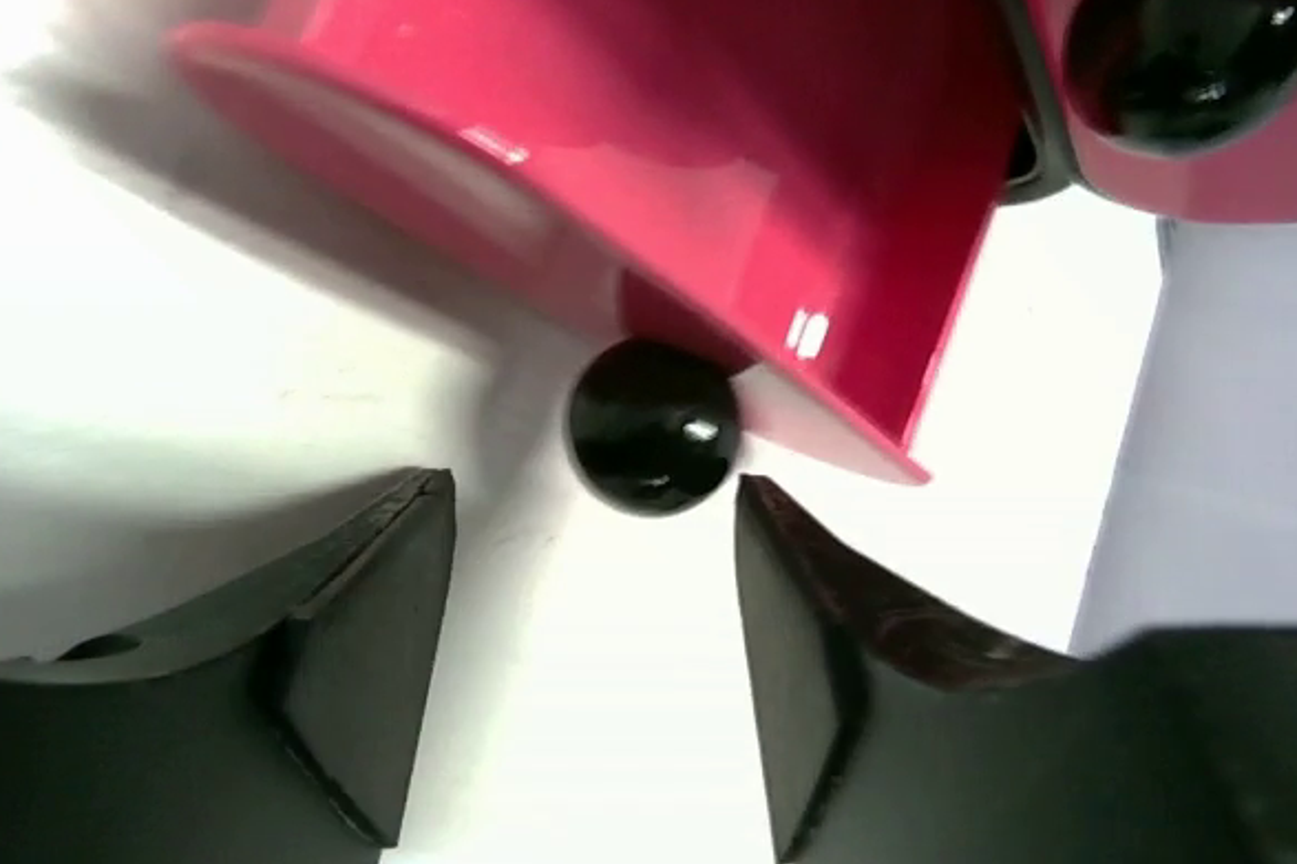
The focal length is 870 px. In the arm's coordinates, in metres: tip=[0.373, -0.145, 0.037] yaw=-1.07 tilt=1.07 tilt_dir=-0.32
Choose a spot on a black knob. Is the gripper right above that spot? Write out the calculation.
Black knob: pixel (1196, 34)
Going straight down, the gripper lands at: (590, 492)
Gap right in the image: about 0.031 m
Gap up in the image: about 0.071 m
Image right, in the arm's axes = (cos(yaw), sin(yaw)) = (cos(-1.07), sin(-1.07)) = (0.480, -0.877)
Image up, in the arm's axes = (-sin(yaw), cos(yaw)) = (0.877, 0.480)
Move = gap right * image right + gap up * image up = 0.031 * (0.480, -0.877) + 0.071 * (0.877, 0.480) = (0.077, 0.007) m
New position = tip + move = (0.373, -0.145) + (0.077, 0.007) = (0.450, -0.138) m
Distance to move = sqrt(0.077^2 + 0.007^2) = 0.077 m
Lined up (within 0.02 m)? 0.077 >= 0.02, so no
